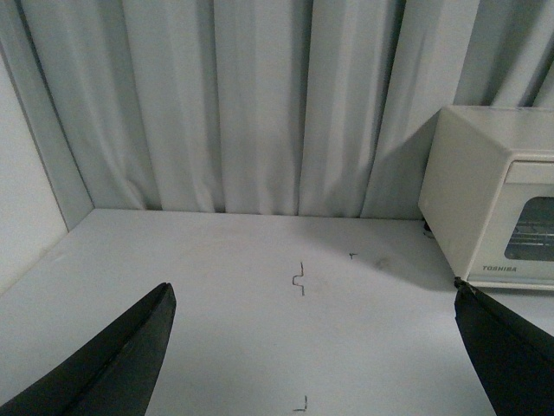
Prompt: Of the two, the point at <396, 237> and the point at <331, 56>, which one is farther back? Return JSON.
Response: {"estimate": "point at <396, 237>"}

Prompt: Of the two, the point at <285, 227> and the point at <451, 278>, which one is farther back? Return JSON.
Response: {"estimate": "point at <285, 227>"}

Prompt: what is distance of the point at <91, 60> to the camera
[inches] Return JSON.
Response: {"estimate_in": 19.4}

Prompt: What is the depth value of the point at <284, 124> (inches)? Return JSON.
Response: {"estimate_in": 21.0}

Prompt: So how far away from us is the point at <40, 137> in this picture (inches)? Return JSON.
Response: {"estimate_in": 20.3}

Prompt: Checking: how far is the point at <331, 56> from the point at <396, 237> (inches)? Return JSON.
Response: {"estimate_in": 12.0}

